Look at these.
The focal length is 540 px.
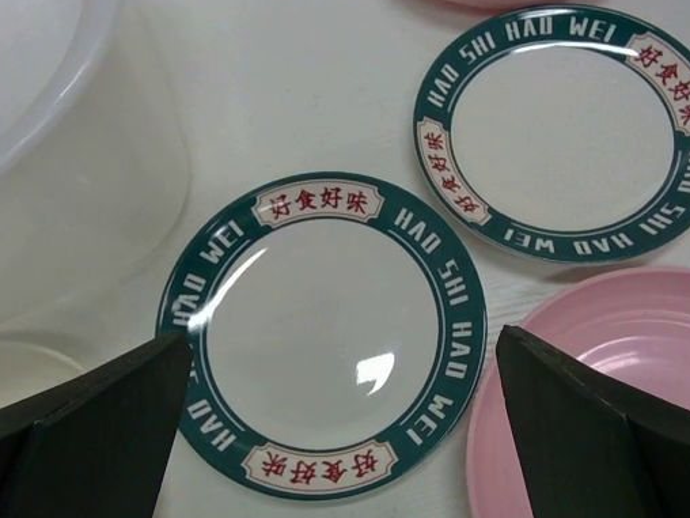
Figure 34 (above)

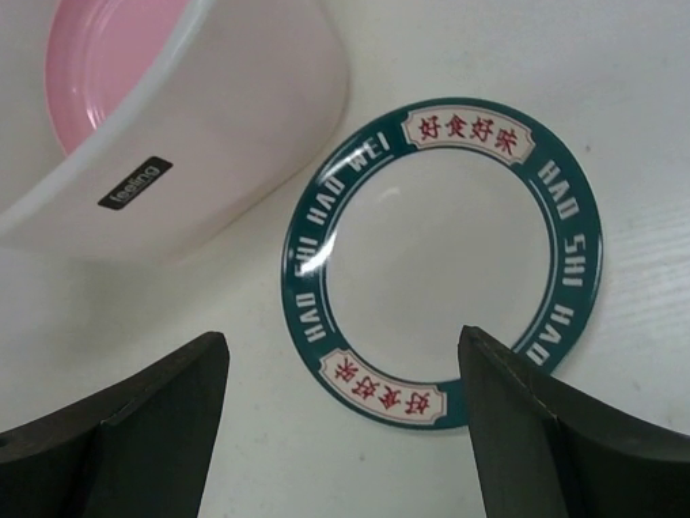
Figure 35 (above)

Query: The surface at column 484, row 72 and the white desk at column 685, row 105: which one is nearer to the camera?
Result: white desk at column 685, row 105
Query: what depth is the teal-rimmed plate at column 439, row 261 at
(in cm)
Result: 29.3
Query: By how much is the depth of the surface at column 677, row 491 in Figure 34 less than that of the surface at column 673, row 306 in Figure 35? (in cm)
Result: 17.4
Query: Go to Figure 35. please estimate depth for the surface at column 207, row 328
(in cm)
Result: 36.9
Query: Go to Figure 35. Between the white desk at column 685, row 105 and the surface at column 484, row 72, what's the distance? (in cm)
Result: 10.7
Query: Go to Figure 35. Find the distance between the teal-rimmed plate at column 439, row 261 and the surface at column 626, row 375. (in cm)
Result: 10.7
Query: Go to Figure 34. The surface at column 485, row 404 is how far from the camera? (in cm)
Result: 25.6
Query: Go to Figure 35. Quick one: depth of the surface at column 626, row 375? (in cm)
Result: 23.9
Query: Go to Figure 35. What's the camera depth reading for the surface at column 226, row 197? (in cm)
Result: 34.5
